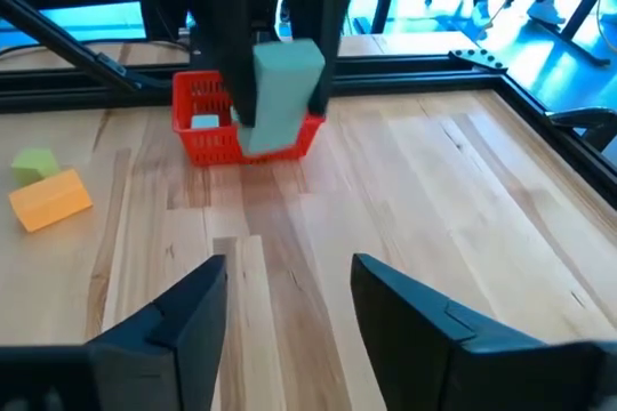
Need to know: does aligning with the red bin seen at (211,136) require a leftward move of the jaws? Yep.
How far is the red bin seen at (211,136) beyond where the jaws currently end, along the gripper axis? About 10.9 inches along the axis.
